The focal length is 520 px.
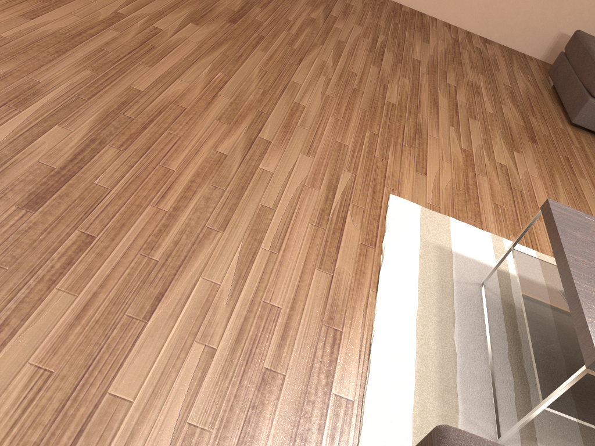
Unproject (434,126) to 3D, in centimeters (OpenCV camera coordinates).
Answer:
(100, -70, 374)

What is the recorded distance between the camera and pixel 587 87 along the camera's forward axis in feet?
14.9

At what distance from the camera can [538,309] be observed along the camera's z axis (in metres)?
2.07

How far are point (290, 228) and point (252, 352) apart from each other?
0.73 metres

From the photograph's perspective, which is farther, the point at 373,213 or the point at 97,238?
the point at 373,213

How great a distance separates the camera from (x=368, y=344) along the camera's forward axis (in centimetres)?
203

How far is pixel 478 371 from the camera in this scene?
6.85 feet

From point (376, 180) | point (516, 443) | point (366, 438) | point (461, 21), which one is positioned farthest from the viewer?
point (461, 21)

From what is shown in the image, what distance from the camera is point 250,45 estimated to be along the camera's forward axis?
3816 millimetres

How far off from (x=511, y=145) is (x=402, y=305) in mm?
2250

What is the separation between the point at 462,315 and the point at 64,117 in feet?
6.88

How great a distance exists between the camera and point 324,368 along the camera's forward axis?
188 centimetres

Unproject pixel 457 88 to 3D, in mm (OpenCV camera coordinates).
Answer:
(1392, -1170, 4481)

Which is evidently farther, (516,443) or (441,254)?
(441,254)

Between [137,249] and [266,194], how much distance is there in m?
0.75

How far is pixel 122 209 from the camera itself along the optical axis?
2162 millimetres

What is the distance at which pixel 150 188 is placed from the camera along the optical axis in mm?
2313

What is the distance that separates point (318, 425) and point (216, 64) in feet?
8.21

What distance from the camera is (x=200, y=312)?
6.22 feet

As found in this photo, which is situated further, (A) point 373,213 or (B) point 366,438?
(A) point 373,213

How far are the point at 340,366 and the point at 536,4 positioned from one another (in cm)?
543

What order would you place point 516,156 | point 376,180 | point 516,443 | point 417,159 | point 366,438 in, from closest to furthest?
point 366,438 → point 516,443 → point 376,180 → point 417,159 → point 516,156

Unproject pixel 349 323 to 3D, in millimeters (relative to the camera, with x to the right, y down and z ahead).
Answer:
(209, 406, 2075)
